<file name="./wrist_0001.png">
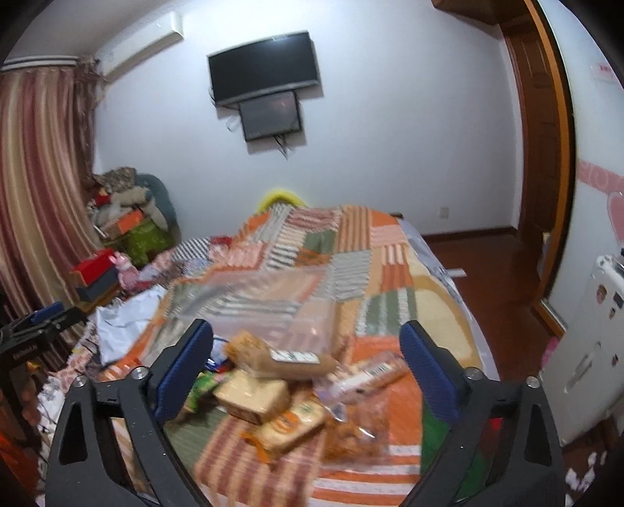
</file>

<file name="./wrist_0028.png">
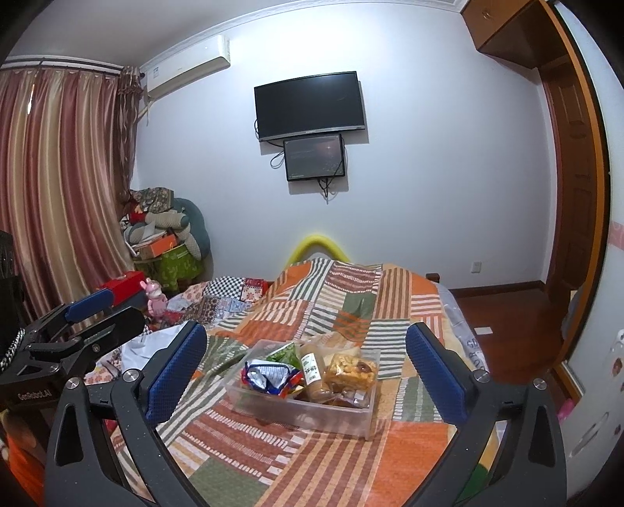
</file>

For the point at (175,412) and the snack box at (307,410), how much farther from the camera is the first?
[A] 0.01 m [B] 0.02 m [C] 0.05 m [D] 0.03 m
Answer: C
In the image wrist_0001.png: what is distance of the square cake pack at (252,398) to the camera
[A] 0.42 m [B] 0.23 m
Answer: B
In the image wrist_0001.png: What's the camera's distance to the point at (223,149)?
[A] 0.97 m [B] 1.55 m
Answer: B
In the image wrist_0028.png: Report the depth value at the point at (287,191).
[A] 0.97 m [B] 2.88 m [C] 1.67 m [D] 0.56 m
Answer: C
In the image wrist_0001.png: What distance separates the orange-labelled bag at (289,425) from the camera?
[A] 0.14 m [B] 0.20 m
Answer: B
